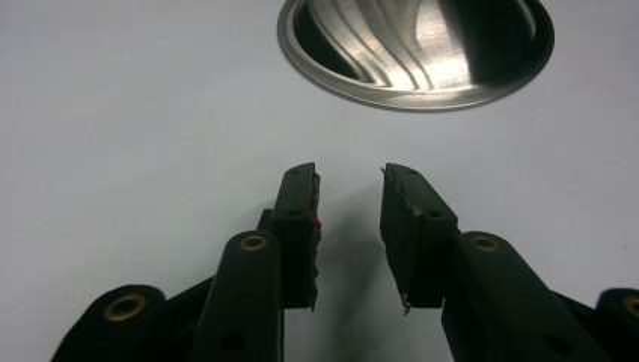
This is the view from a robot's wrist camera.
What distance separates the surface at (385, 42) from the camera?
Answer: About 164 mm.
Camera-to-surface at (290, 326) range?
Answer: About 99 mm.
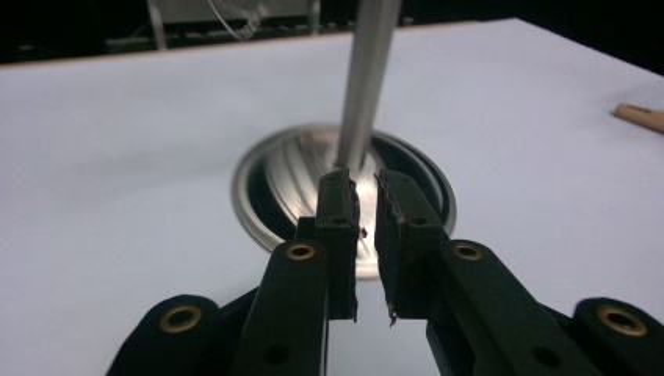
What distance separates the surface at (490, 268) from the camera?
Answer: About 65 mm.
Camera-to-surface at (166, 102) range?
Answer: About 285 mm.
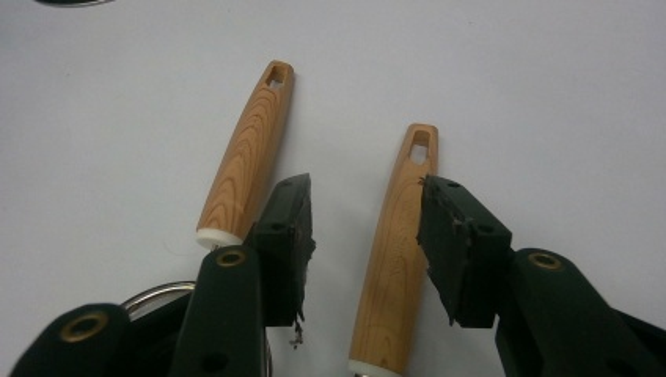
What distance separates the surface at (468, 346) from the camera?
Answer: About 140 mm.
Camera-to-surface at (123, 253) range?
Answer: About 170 mm.
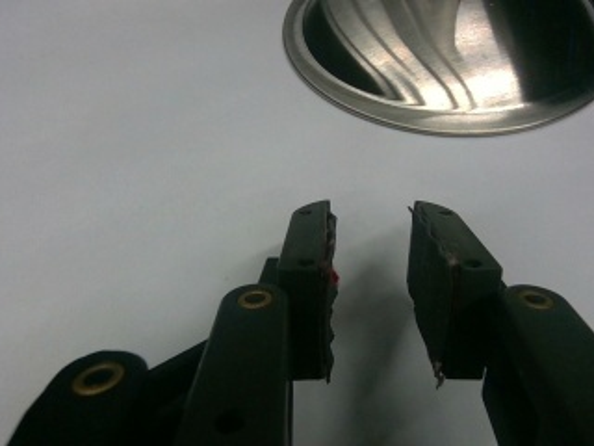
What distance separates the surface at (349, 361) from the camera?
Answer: About 103 mm.
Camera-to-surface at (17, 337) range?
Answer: About 121 mm.
